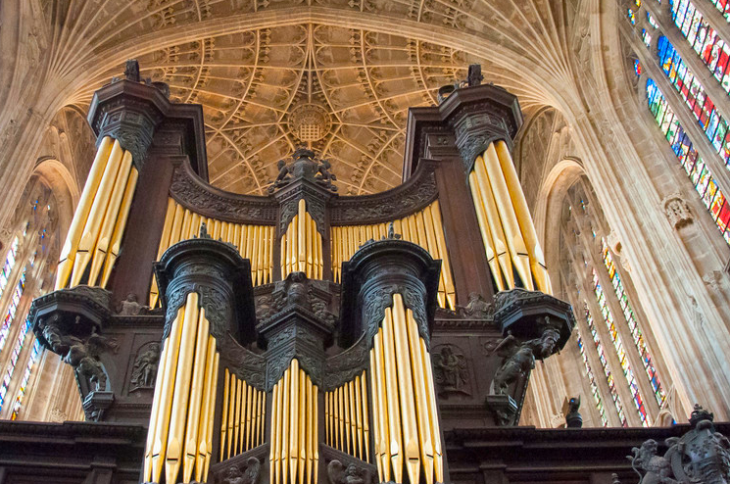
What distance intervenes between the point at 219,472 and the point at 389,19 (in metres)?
20.6

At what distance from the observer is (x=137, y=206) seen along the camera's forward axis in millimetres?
11345

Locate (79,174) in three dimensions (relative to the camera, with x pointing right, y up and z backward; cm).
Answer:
(-899, 212, -2561)

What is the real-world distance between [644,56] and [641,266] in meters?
5.10

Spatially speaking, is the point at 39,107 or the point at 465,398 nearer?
the point at 465,398

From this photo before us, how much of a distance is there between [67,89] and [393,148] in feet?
37.5

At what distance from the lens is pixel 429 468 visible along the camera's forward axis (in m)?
6.61

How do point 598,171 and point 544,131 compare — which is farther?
point 544,131

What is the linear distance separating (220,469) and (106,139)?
6.82 meters

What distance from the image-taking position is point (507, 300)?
950 centimetres

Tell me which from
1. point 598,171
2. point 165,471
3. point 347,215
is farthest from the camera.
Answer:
point 598,171

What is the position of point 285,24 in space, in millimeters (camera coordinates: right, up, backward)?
(-2498, 6809, -26020)

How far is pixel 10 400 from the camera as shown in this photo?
65.7 feet

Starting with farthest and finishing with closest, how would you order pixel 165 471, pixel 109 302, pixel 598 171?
1. pixel 598 171
2. pixel 109 302
3. pixel 165 471

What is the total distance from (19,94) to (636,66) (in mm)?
14989

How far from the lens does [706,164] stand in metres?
17.0

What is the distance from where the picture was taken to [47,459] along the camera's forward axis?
7.66 metres

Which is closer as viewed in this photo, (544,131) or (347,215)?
(347,215)

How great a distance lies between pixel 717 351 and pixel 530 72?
34.4 ft

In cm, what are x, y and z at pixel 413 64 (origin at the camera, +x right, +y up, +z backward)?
(148, 556, -2626)

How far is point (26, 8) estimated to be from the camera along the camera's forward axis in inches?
809

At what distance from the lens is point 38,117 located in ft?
66.6

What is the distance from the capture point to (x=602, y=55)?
2131 cm
